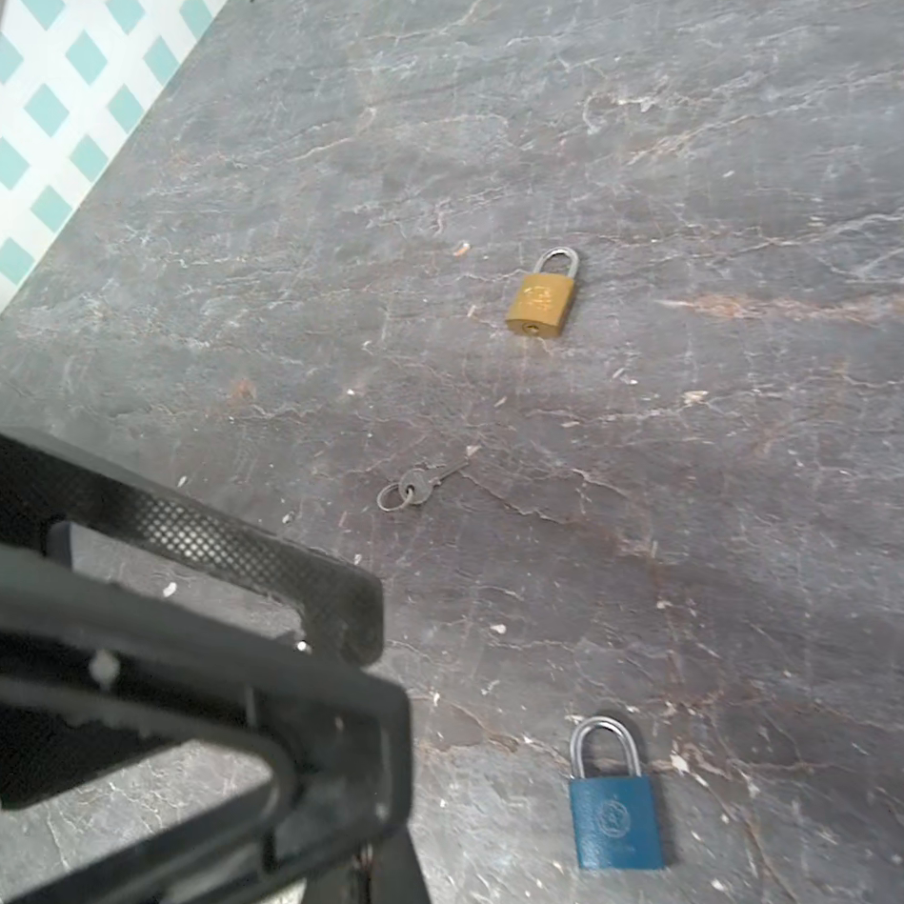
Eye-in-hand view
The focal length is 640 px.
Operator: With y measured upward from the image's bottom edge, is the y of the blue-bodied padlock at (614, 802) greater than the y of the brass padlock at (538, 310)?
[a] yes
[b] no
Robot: b
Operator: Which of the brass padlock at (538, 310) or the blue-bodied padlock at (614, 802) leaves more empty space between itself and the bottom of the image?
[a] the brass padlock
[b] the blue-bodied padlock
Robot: a
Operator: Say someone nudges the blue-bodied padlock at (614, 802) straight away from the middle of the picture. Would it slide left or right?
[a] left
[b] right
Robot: b
